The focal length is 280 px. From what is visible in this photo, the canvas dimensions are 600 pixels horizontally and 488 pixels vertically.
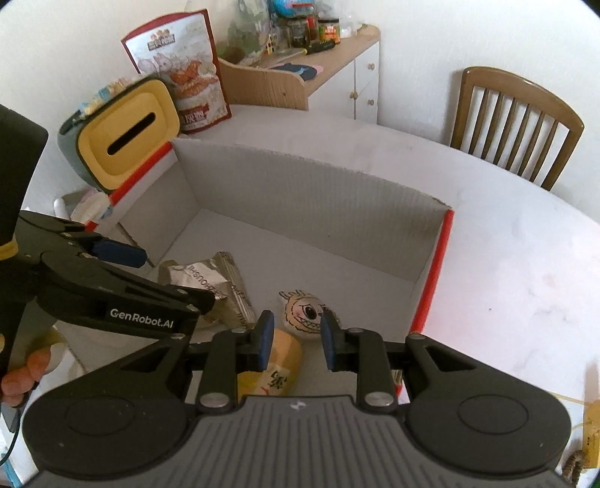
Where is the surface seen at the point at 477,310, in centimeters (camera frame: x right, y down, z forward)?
(18.0, 5.9, 23.4)

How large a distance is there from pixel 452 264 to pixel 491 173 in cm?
19.3

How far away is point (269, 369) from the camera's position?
180 mm

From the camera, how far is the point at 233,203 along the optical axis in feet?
0.990

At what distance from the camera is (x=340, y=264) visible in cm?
27.4

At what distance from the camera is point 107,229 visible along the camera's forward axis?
22.7 centimetres

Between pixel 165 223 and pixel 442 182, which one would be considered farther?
pixel 442 182

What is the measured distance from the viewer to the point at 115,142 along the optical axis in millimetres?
337

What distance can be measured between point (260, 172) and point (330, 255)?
10.6 cm

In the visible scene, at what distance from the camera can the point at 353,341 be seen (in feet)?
0.305

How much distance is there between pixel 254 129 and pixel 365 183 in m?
0.321

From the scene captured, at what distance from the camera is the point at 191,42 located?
336 mm

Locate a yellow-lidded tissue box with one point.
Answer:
[127, 138]

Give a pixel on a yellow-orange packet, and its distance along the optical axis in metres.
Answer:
(281, 360), 0.188 metres

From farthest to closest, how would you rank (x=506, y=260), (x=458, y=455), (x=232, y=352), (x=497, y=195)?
1. (x=497, y=195)
2. (x=506, y=260)
3. (x=232, y=352)
4. (x=458, y=455)

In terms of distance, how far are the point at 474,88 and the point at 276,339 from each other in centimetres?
92.3

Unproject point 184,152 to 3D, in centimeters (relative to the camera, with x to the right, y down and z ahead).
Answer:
(-12.1, -10.6, 27.0)

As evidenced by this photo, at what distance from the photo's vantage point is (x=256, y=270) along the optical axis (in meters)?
0.280

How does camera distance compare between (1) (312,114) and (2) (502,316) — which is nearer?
(2) (502,316)

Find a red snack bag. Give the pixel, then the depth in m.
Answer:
(184, 71), 0.374 m

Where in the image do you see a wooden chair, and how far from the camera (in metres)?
(514, 124), 0.655 metres
